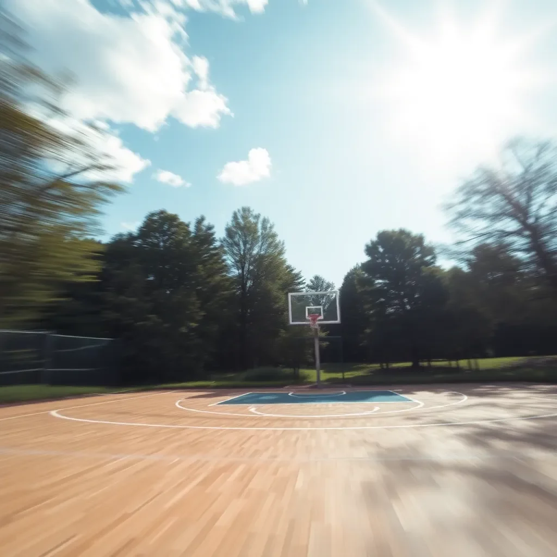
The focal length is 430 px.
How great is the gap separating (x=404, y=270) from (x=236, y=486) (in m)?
22.3

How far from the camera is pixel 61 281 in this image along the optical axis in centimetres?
290

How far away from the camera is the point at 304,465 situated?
4590 mm

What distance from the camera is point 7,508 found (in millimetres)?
3400

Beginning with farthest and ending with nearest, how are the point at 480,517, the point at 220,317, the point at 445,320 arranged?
the point at 220,317
the point at 445,320
the point at 480,517

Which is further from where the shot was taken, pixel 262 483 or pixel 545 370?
pixel 545 370

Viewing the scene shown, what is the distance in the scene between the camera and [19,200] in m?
2.65

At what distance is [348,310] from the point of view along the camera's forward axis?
34.5m

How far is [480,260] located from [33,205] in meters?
18.4

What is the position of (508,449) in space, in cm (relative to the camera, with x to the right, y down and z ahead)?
(268, 199, 496)

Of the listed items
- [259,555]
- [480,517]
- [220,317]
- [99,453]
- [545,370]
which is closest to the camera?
[259,555]

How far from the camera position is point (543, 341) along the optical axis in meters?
27.6

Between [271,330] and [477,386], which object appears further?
[271,330]

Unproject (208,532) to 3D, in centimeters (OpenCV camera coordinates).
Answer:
(-46, 169, 283)

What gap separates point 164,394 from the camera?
1596cm

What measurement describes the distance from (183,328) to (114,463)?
1896 centimetres

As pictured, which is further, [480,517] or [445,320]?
[445,320]

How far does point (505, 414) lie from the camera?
7.91m

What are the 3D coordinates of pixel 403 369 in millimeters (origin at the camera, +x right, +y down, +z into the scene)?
(7223, 5218, 24547)

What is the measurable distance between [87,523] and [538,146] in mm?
19270

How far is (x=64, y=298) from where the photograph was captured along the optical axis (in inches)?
122

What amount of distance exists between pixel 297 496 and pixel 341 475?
786mm

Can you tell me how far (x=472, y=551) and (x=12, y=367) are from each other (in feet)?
45.0
